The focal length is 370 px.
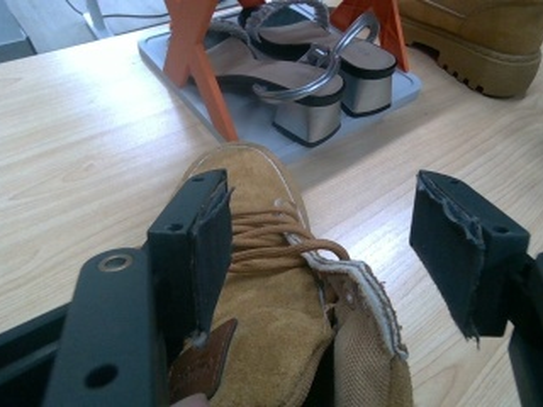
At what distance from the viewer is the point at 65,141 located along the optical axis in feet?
1.147

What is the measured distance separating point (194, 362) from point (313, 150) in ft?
0.835

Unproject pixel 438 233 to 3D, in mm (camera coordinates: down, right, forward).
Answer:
(8, 43, 92)

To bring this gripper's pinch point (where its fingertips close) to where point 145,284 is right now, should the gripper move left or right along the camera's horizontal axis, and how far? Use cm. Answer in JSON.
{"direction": "left", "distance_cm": 3.6}

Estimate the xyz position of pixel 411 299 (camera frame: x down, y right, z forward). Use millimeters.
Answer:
(70, 102, 261)

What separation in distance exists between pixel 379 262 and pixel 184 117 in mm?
235

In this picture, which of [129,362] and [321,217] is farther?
[321,217]

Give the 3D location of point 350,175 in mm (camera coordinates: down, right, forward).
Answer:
(-26, 73, 334)

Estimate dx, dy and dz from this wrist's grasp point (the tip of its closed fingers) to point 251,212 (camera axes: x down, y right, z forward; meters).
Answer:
(0.009, -0.023, 0.087)

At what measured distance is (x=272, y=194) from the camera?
8.77 inches

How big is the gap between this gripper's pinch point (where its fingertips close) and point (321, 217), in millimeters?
200

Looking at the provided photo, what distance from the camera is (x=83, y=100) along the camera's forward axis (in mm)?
387

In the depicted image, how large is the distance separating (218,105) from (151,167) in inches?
3.15

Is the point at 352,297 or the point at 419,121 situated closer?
the point at 352,297

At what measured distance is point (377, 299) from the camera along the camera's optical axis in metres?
0.097

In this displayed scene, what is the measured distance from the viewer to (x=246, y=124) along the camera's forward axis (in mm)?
360

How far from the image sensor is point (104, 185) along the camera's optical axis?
0.319m

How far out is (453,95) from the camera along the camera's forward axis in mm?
418

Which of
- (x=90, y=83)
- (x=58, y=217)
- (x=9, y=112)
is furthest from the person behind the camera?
(x=90, y=83)

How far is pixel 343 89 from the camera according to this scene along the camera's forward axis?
12.30 inches

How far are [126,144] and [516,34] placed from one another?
413 mm

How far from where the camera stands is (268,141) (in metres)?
0.347

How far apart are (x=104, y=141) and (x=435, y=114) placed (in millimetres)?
340

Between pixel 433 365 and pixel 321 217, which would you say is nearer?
pixel 433 365

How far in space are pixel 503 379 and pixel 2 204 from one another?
0.387 meters

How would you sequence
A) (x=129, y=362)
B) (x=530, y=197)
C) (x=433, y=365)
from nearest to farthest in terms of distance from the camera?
(x=129, y=362) → (x=433, y=365) → (x=530, y=197)

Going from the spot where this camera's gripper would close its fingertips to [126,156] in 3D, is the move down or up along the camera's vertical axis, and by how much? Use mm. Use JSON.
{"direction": "up", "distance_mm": 37}
